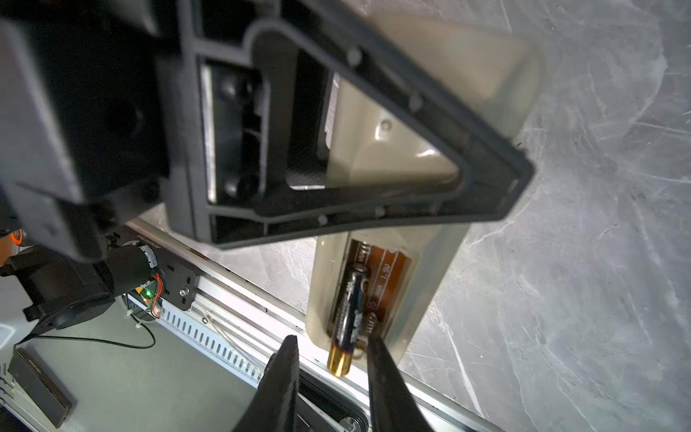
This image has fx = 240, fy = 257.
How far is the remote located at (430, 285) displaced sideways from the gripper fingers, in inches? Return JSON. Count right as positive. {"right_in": 1.4}
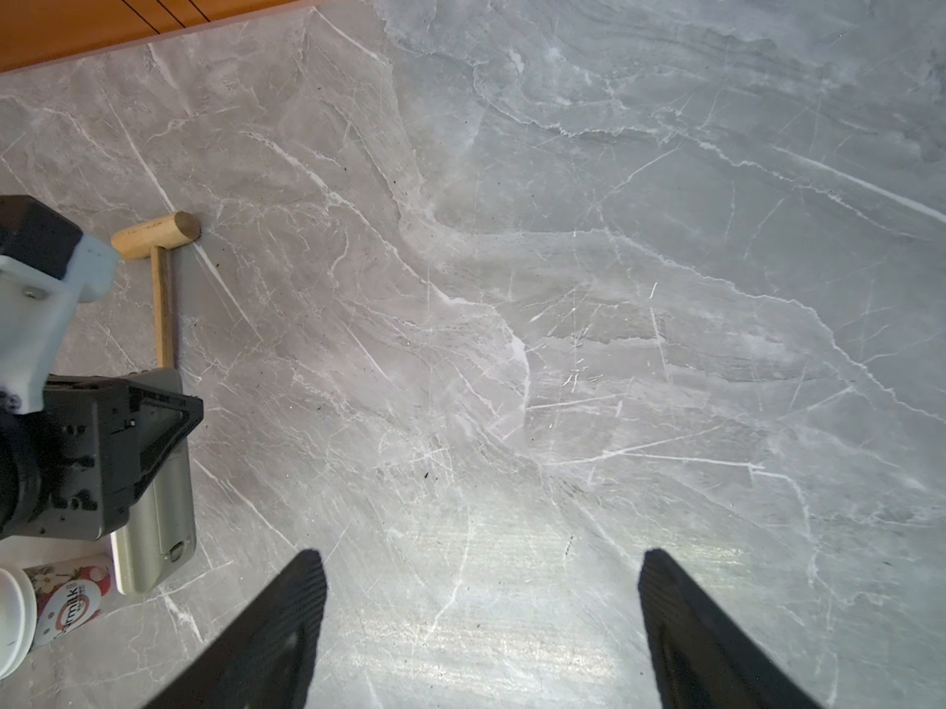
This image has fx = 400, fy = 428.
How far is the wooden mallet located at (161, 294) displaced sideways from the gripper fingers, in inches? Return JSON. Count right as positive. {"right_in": -11.8}
